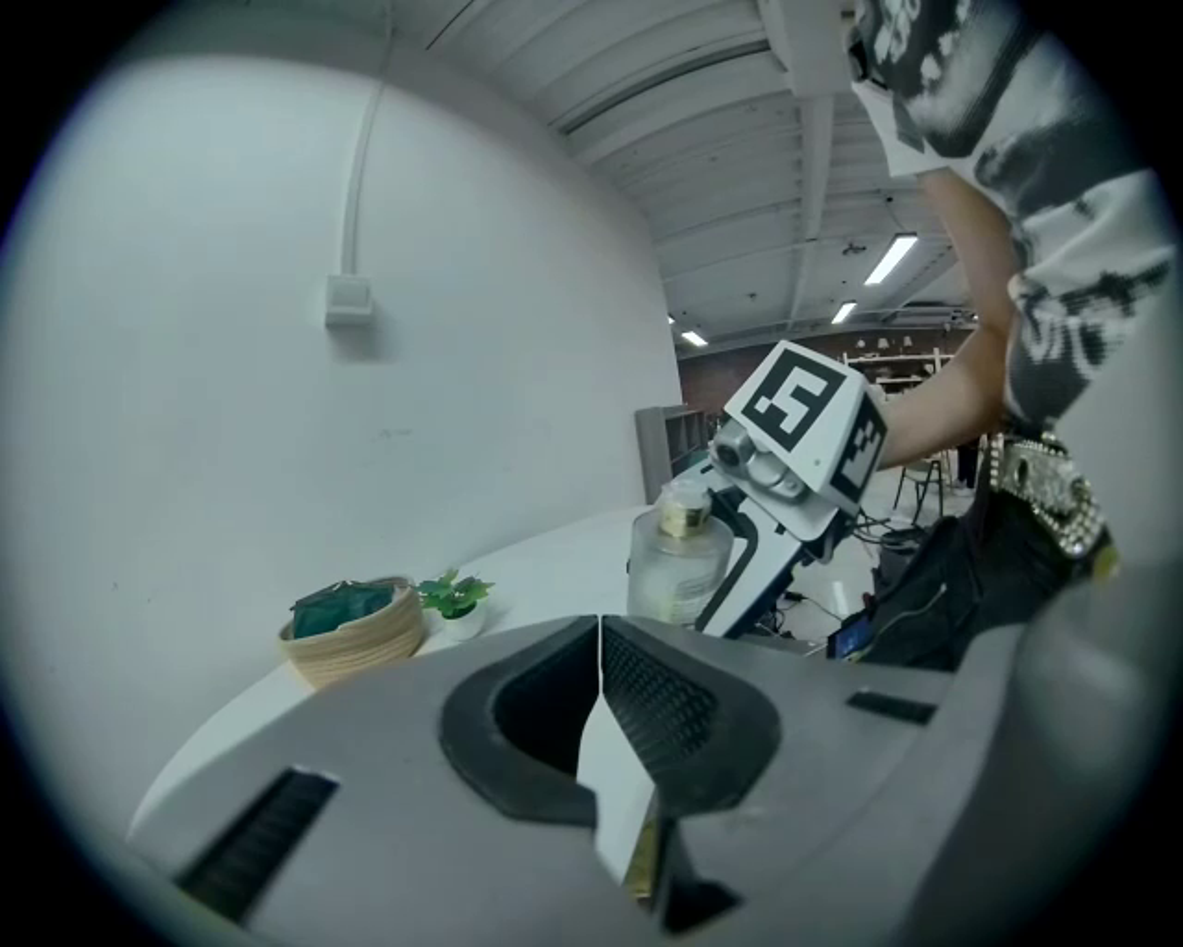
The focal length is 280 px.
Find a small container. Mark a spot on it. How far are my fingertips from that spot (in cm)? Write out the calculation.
Where the fingertips would meet: pixel (612, 599), depth ~ 11.0 cm
Small container: pixel (677, 561), depth ~ 15.4 cm
Ahead = object depth - fingertip depth = 15.4 - 11.0 = 4.4 cm
Right of the fingertips ~ 4.1 cm
Down from the fingertips ~ -0.1 cm
Distance = sqrt(ahead**2 + right**2 + down**2) = sqrt(4.4**2 + 4.1**2 + (-0.1)**2) = 6.0 cm
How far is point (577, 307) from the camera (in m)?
1.01
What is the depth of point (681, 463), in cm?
144.1
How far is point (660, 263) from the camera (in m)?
2.66
